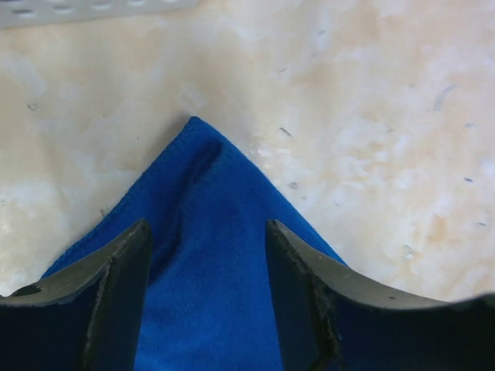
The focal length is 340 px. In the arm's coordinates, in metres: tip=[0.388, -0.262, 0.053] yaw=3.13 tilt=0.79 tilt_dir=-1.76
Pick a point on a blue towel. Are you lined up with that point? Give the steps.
Blue towel: pixel (203, 195)
Going straight down, the gripper lands at: (199, 217)
Error right in the picture ≈ 0.003 m
Error up in the picture ≈ 0.012 m
Picture right, in the arm's axes = (cos(yaw), sin(yaw)) = (cos(3.13), sin(3.13)) = (-1.000, 0.012)
Picture up, in the arm's axes = (-sin(yaw), cos(yaw)) = (-0.012, -1.000)
Move = error right * picture right + error up * picture up = 0.003 * (-1.000, 0.012) + 0.012 * (-0.012, -1.000) = (-0.003, -0.012) m
Target = tip + move = (0.388, -0.262) + (-0.003, -0.012) = (0.385, -0.274) m
Length of the move = sqrt((-0.003)^2 + (-0.012)^2) = 0.012 m
Lined up (within 0.02 m)? 0.012 < 0.02, so yes
